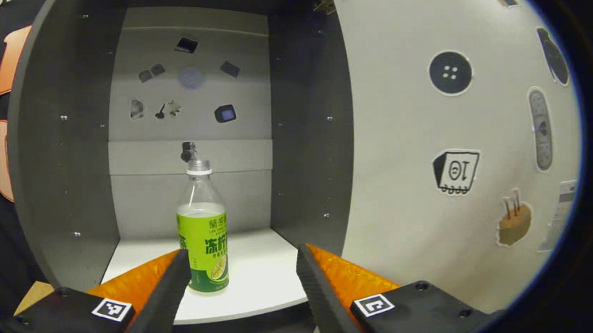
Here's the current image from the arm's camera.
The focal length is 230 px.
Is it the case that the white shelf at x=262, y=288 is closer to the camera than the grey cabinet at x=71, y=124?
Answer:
No.
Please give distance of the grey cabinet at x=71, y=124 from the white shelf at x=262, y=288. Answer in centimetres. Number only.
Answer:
37.2
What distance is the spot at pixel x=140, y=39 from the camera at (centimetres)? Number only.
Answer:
34.0
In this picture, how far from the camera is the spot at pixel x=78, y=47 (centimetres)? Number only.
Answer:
14.9
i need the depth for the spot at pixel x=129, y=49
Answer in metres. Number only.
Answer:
0.333
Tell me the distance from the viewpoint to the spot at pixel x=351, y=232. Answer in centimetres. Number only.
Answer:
28.6
